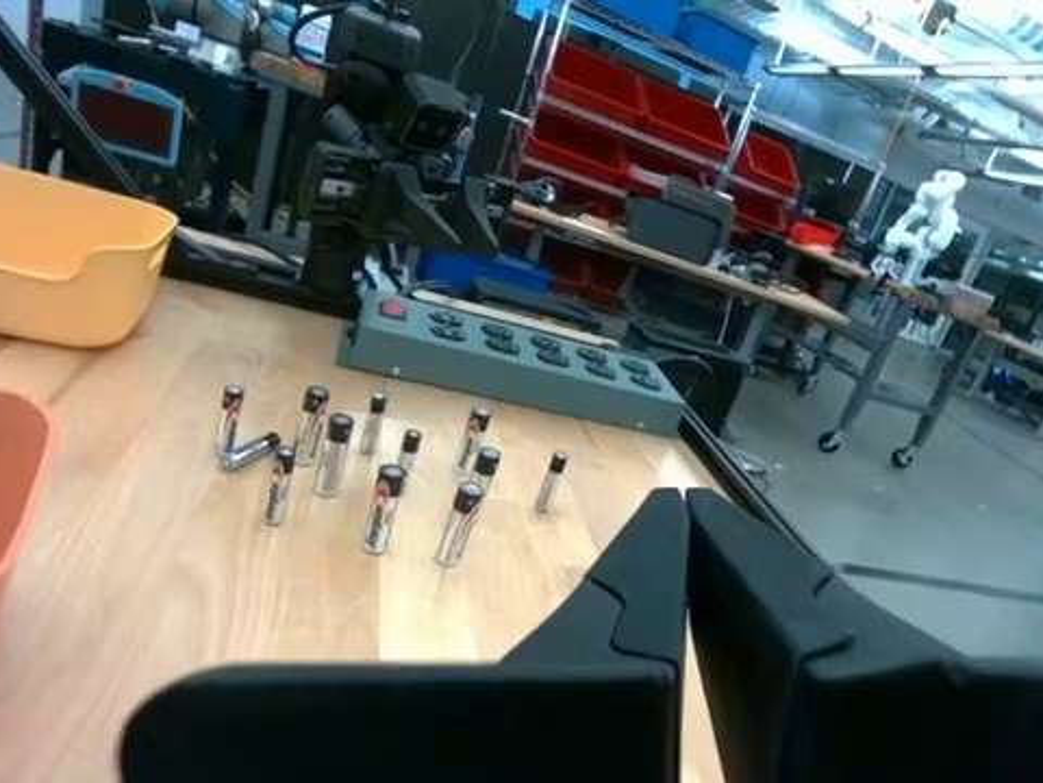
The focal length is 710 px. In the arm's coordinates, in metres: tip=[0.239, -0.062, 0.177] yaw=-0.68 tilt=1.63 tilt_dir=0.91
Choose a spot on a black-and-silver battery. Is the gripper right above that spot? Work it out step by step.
Black-and-silver battery: at (387, 488)
Spot straight below the gripper: below the picture
Offset right in the picture ≈ -0.086 m
Offset up in the picture ≈ 0.245 m
Picture right, in the arm's axes = (cos(yaw), sin(yaw)) = (cos(-0.68), sin(-0.68)) = (0.778, -0.629)
Picture up, in the arm's axes = (-sin(yaw), cos(yaw)) = (0.629, 0.778)
Move = offset right × picture right + offset up × picture up = -0.086 × (0.778, -0.629) + 0.245 × (0.629, 0.778) = (0.087, 0.245) m
New position = tip + move = (0.239, -0.062) + (0.087, 0.245) = (0.326, 0.183) m
Length of the move = √(0.087² + 0.245²) = 0.260 m
Lined up (within 0.02 m)? 0.260 ≥ 0.02, so no
